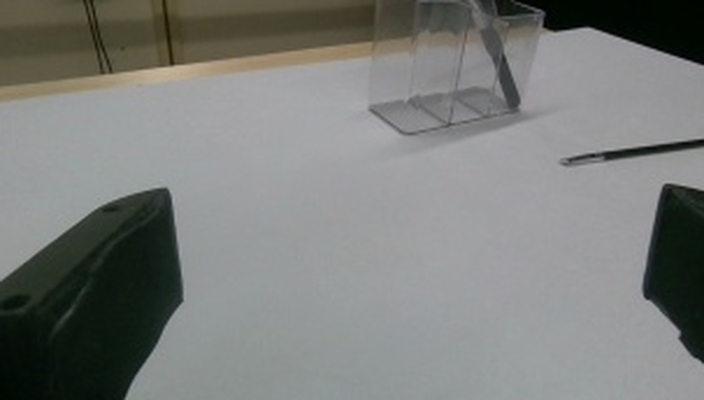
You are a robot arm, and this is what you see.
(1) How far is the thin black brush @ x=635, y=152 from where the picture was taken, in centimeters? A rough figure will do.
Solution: 38
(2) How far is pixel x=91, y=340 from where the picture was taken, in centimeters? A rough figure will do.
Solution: 7
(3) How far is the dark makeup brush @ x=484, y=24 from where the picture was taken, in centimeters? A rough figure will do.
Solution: 36
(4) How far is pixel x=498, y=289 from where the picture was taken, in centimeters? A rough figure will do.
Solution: 25
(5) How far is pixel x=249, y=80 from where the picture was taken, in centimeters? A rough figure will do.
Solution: 45
